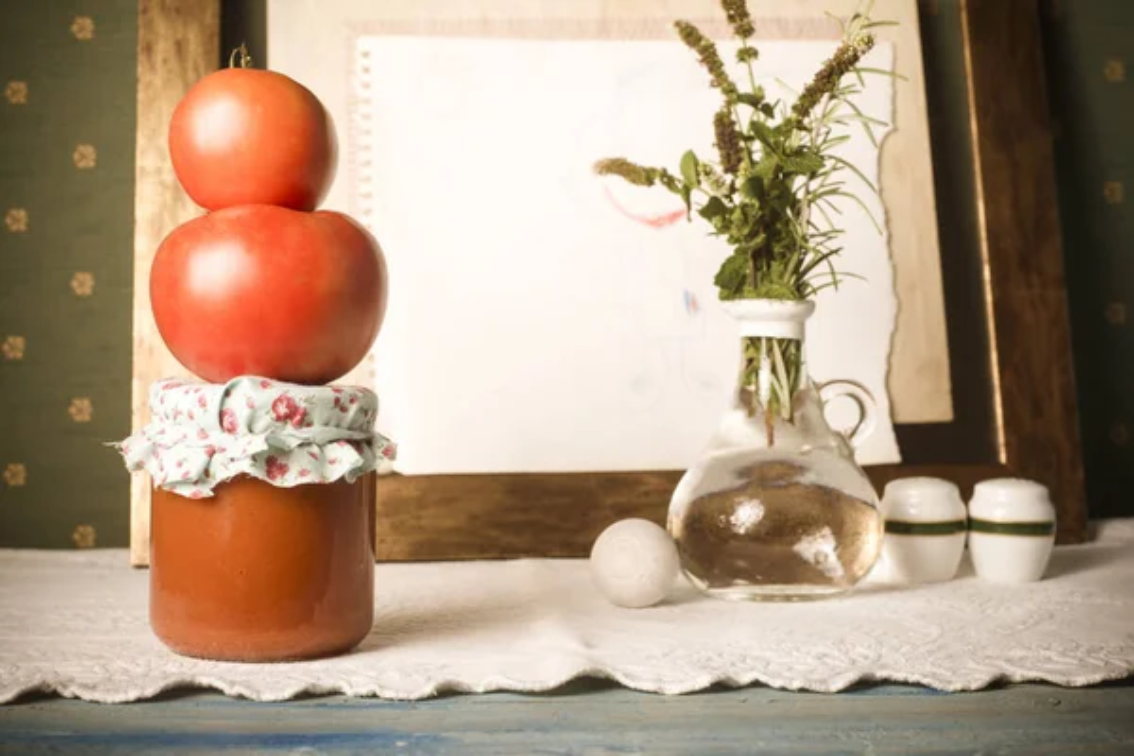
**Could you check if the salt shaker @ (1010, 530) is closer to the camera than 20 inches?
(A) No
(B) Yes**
A

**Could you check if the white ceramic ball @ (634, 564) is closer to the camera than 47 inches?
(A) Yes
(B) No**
A

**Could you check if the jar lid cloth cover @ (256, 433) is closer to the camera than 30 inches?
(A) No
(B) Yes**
B

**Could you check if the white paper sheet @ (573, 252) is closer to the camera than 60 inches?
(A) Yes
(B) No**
A

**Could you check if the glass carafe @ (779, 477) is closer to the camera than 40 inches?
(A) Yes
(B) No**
A

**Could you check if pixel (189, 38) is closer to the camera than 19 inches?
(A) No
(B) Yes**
A

